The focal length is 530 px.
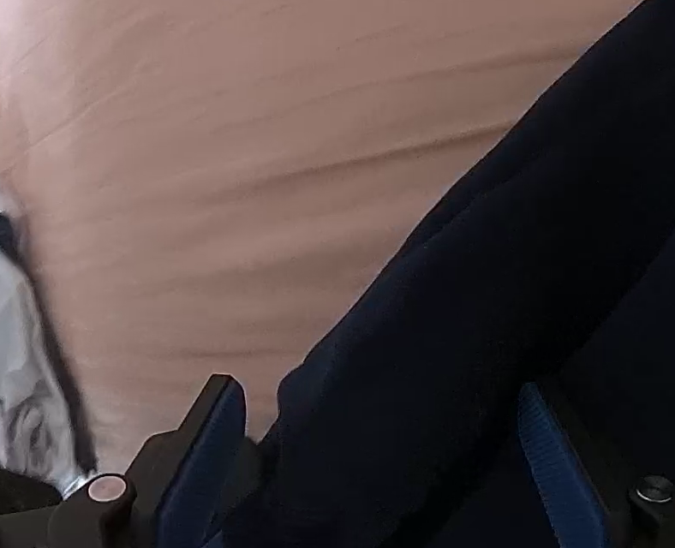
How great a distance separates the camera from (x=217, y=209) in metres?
0.24

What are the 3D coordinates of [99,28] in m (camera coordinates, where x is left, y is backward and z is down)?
(0.158, -0.292, -0.155)

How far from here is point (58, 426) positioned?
0.32 m

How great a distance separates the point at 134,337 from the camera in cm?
29.8

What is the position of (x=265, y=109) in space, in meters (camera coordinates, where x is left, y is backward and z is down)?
(0.032, -0.220, -0.071)

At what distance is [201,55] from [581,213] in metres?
0.20

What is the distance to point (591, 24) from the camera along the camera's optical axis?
14.1 centimetres

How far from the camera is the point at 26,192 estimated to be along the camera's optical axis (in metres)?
0.37

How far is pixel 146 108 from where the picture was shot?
0.27 m

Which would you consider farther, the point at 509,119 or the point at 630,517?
the point at 509,119

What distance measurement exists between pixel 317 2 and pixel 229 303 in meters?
0.14

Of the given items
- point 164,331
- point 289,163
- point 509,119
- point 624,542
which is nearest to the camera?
point 624,542

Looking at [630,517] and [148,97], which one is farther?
[148,97]

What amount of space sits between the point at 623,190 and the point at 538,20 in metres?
0.07

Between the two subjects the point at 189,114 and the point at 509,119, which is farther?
the point at 189,114

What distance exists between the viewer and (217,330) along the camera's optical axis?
256mm

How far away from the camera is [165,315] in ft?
0.91

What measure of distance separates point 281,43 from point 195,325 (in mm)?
144

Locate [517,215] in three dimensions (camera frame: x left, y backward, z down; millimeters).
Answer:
(-43, -120, -14)

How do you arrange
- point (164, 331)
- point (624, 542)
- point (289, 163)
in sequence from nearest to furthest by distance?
point (624, 542) → point (289, 163) → point (164, 331)

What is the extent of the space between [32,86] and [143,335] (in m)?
0.23

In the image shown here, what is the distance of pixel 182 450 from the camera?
0.09 m

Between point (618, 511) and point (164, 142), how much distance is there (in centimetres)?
25.8
